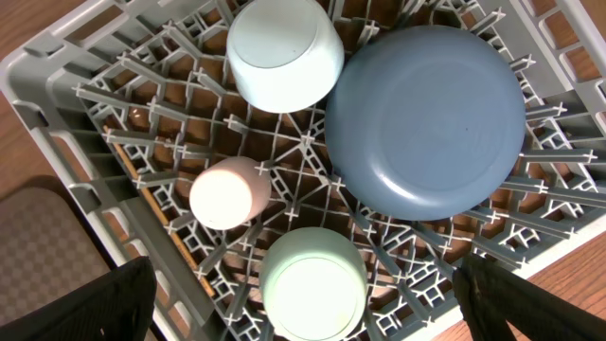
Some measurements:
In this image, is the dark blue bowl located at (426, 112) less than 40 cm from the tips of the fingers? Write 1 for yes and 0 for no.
1
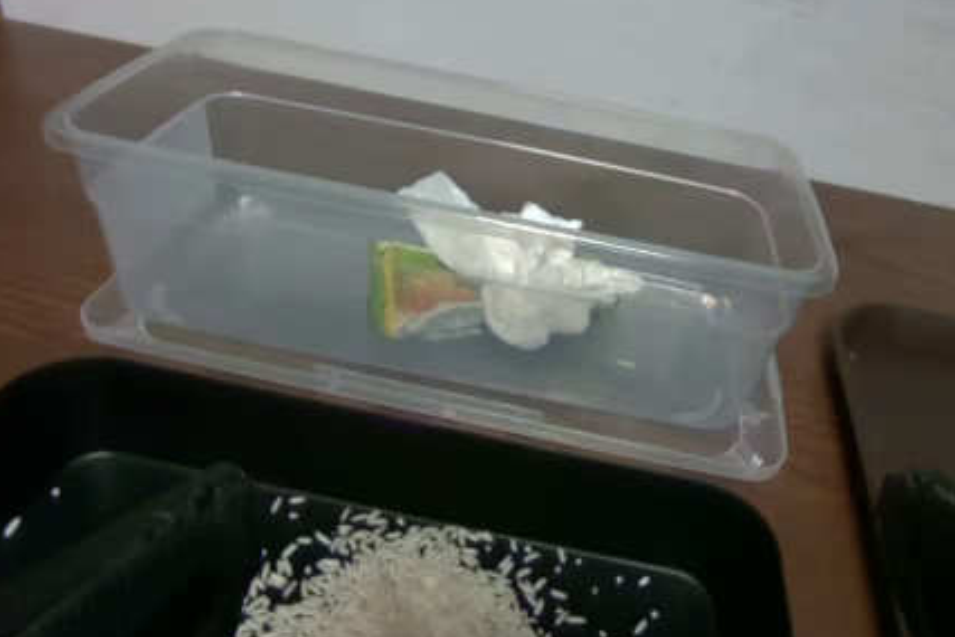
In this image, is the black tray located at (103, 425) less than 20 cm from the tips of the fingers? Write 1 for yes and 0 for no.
0
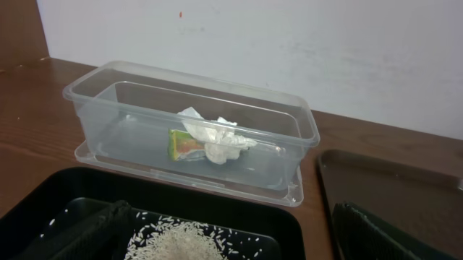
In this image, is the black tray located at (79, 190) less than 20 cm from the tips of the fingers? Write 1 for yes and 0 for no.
0
